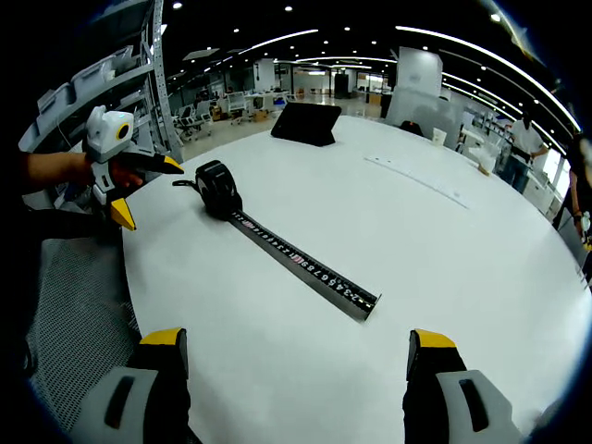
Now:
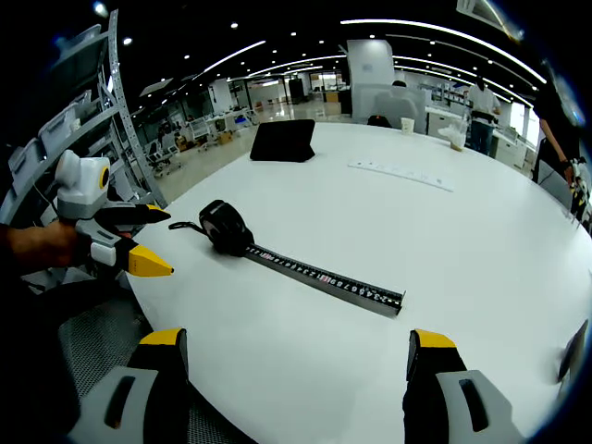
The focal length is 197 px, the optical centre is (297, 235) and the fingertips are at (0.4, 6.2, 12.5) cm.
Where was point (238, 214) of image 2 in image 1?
[231, 176]
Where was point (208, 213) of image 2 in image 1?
[203, 170]
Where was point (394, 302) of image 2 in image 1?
[365, 304]
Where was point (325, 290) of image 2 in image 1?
[293, 272]
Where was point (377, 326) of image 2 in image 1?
[342, 325]
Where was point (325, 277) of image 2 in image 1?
[298, 257]
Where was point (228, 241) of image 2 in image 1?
[214, 202]
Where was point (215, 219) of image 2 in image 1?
[206, 177]
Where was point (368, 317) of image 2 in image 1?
[333, 313]
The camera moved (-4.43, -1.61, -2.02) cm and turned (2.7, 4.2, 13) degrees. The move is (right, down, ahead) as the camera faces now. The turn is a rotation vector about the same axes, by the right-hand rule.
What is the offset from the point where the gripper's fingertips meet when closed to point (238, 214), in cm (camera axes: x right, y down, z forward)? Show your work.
Same point in image 1: (231, 176)
Lens distortion: too large to triangulate
Depth by eye ≈ 29.0 cm
Right of the camera ≈ -9.1 cm
Down from the camera ≈ -3.3 cm
Offset = (right, down, depth) - fingertips = (-9.1, -3.3, 29.0) - (0.4, 6.2, 12.5) = (-9.5, -9.5, 16.5) cm
If I closed now, would that point be between the fingertips? no
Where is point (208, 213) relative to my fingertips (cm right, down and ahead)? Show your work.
Same point in image 1: (203, 170)
Lens distortion: too large to triangulate
Depth by eye ≈ 28.1 cm
Right of the camera ≈ -13.8 cm
Down from the camera ≈ -3.4 cm
Offset = (right, down, depth) - fingertips = (-13.8, -3.4, 28.1) - (0.4, 6.2, 12.5) = (-14.2, -9.6, 15.6) cm
If I closed now, would that point be between the fingertips? no
